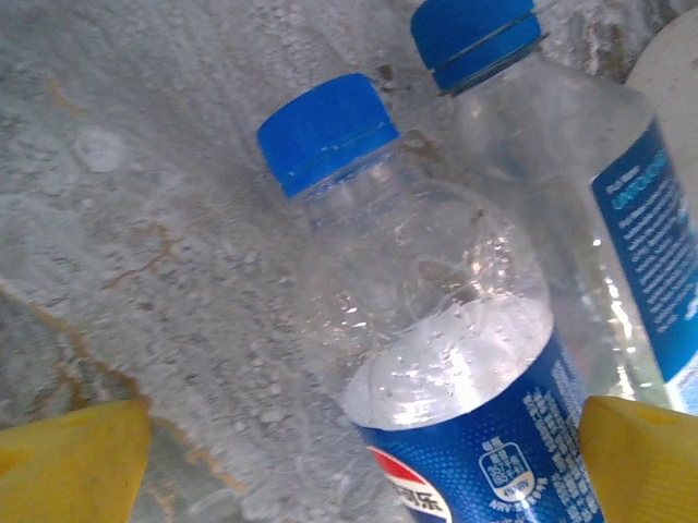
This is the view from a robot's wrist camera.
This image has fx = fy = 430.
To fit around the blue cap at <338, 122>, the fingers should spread 0.017 m.
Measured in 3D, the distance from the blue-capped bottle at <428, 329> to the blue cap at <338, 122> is 0.046 m.
